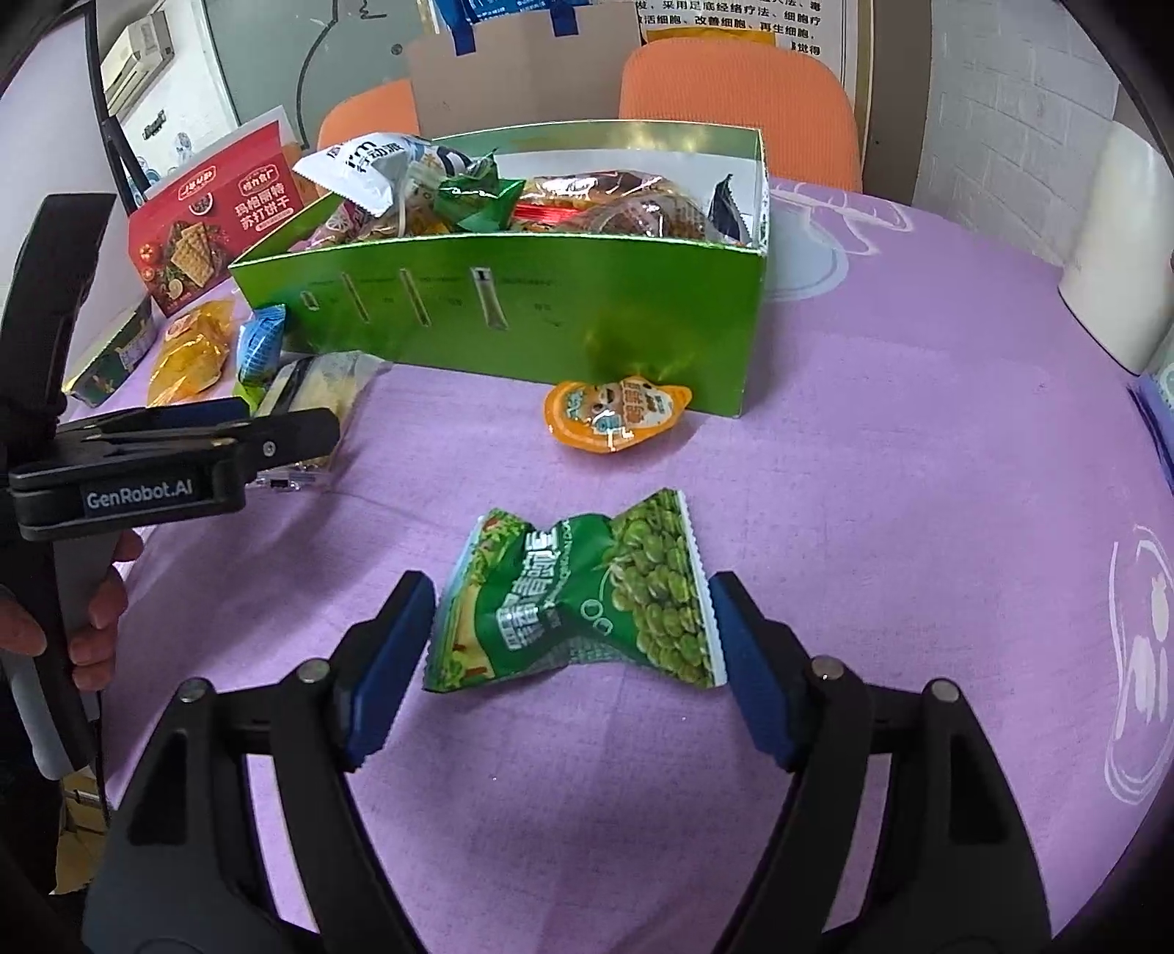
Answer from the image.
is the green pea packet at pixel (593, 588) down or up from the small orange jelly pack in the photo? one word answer Down.
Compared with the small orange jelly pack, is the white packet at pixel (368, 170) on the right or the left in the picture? Left.
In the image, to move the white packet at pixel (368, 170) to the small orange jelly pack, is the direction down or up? Down.
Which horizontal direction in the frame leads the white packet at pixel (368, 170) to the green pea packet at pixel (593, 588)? Right.
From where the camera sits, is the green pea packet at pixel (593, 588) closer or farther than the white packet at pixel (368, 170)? Closer.
